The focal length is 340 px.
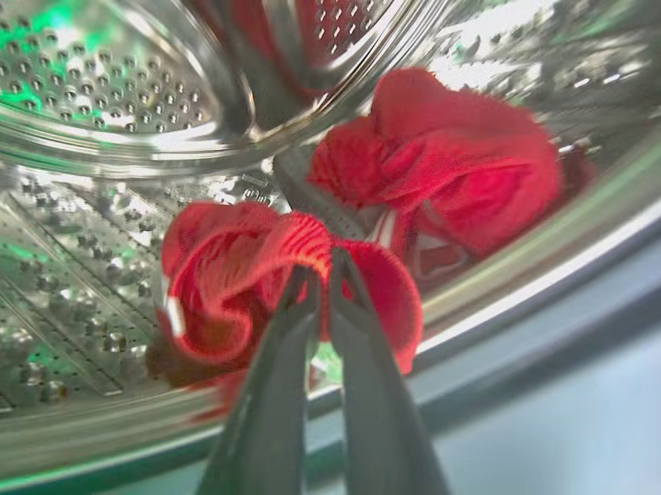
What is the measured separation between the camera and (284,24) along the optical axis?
321 millimetres

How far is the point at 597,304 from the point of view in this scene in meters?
0.13

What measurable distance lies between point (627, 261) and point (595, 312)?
0.080 feet

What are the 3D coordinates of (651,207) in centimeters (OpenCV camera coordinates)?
(12.9, -1.6, 13.0)

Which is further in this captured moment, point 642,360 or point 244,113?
point 244,113

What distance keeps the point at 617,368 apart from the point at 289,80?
1.206 feet

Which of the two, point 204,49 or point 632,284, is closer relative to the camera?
point 632,284

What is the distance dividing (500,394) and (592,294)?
0.05 m

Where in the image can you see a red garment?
(224, 289)

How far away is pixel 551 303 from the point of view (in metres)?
0.14

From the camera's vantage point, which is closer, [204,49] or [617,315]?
[617,315]

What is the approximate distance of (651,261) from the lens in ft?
0.41

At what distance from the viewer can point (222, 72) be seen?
1.132 ft

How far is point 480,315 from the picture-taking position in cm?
15.5

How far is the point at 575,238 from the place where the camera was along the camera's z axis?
5.81 inches

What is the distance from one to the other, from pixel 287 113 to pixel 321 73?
0.06m

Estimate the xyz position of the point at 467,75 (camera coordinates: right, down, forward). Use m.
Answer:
(0.141, -0.178, 0.341)

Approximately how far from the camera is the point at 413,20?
0.35 meters
